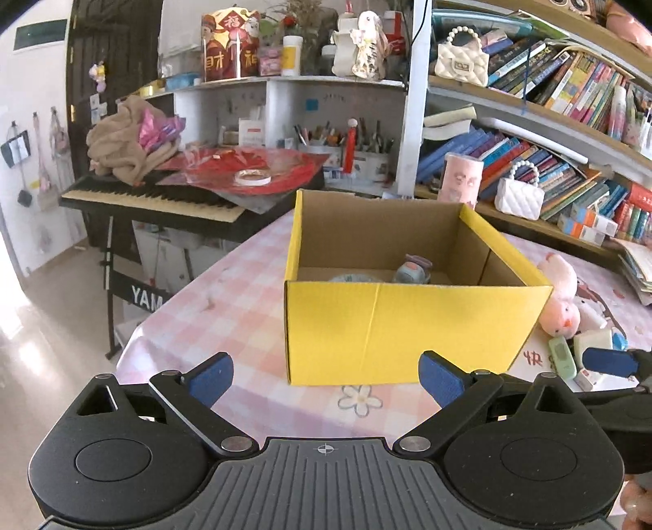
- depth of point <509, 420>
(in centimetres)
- 6.1 centimetres
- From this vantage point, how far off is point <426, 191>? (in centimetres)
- 70.1 centimetres
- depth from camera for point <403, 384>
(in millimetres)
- 275 millimetres
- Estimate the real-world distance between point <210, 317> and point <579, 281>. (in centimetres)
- 67.6 centimetres
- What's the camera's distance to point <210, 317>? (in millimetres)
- 337 millimetres
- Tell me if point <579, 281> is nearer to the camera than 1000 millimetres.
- yes
